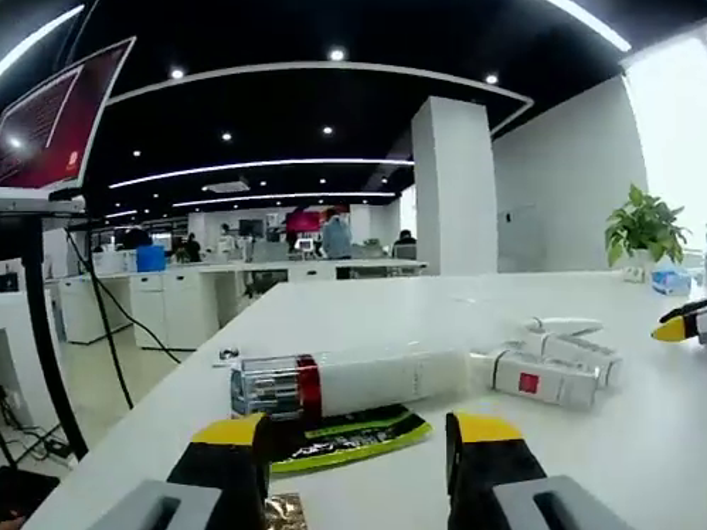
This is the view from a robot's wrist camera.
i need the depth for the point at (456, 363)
roughly 0.21 m
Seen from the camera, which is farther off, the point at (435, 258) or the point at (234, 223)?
the point at (234, 223)
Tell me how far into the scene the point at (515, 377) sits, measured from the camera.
roughly 0.20 m
